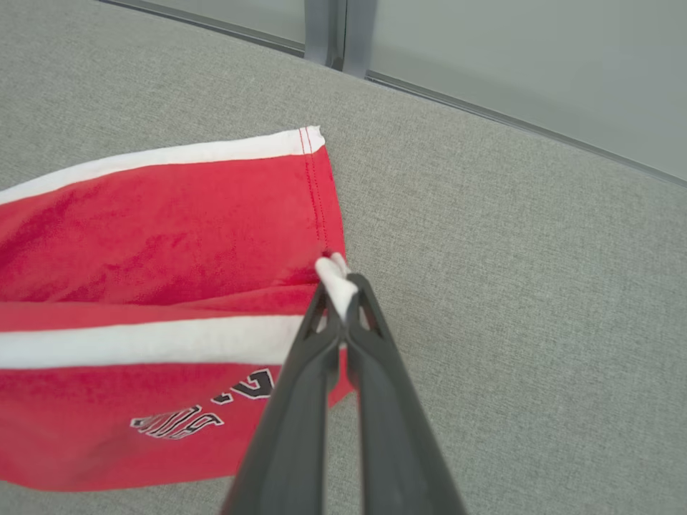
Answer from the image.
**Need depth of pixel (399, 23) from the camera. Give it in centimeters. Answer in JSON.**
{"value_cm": 48.9}

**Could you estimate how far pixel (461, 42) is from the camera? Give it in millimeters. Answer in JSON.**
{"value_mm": 486}

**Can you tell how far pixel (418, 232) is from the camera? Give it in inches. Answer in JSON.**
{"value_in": 9.5}

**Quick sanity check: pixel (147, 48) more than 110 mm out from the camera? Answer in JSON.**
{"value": true}

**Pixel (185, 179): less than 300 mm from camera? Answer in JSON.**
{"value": true}

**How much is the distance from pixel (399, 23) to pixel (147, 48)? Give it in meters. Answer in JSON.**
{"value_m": 0.362}

